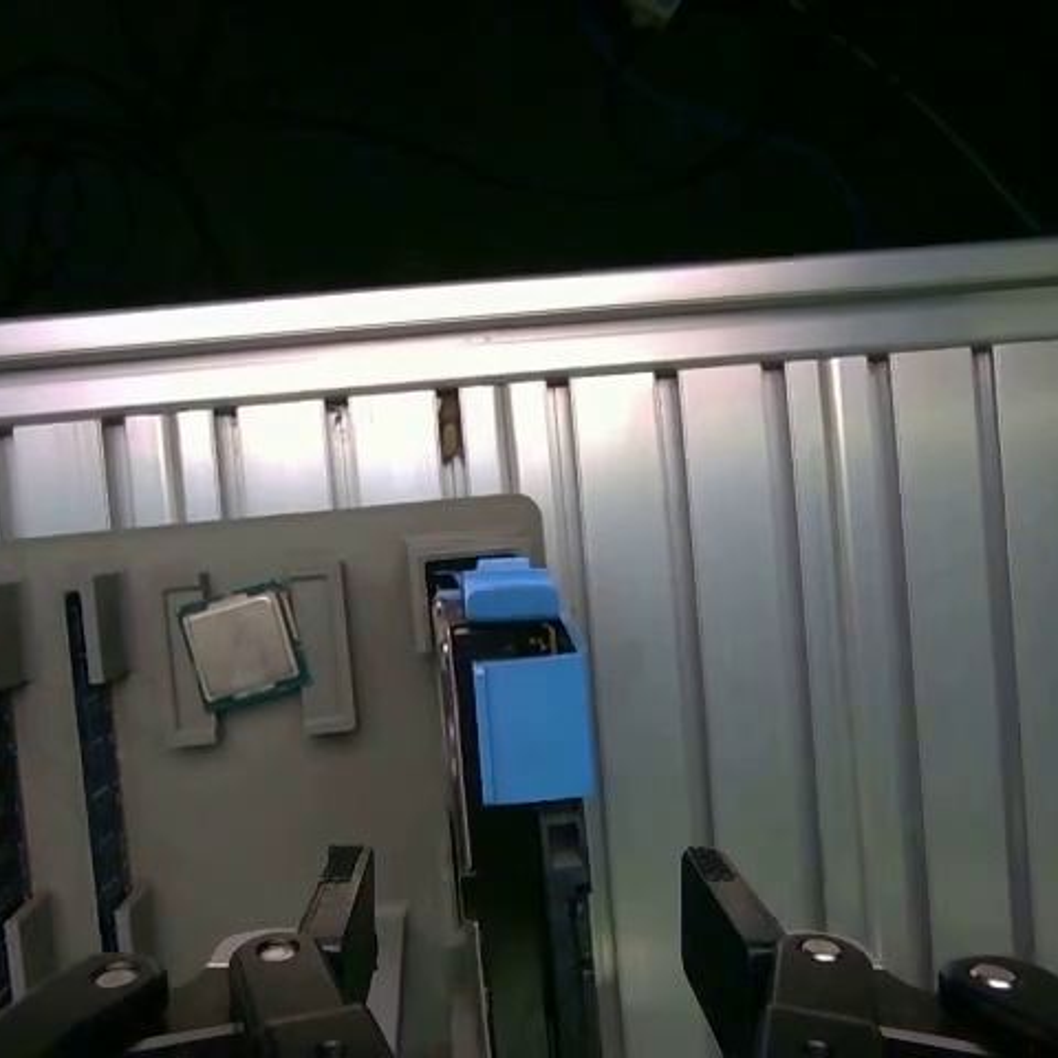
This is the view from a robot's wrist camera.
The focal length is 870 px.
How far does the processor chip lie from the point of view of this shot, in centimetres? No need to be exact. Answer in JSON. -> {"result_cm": 29}
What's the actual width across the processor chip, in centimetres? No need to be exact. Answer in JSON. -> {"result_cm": 4}
